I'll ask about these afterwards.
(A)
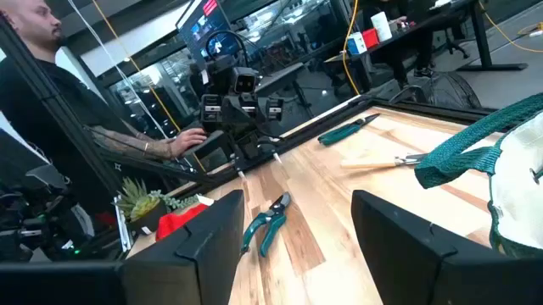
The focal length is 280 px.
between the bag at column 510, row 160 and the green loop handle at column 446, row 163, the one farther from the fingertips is the bag.
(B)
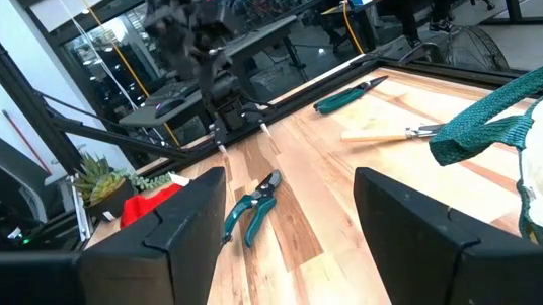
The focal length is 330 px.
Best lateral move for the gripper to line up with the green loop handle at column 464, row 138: right.
